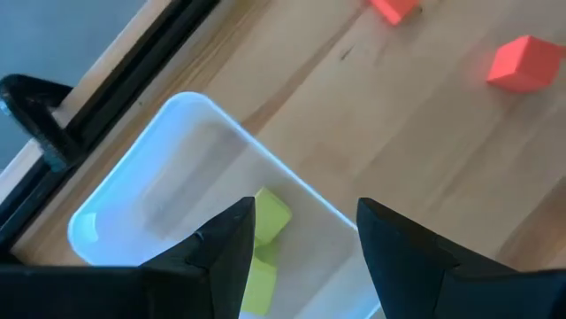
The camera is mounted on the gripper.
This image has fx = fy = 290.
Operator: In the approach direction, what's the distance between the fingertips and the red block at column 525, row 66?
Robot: About 131 millimeters along the axis.
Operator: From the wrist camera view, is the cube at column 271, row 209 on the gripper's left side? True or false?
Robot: True
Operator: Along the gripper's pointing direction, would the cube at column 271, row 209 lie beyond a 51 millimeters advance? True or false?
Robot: True
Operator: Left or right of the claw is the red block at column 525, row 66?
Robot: That's right.
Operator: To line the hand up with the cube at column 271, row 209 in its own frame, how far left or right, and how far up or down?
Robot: Aligning the claw with the cube at column 271, row 209 in the gripper's frame takes 20 millimeters to the left and 51 millimeters down.
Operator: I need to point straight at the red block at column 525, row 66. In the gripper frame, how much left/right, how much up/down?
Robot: Move 173 millimeters to the right and 50 millimeters up.
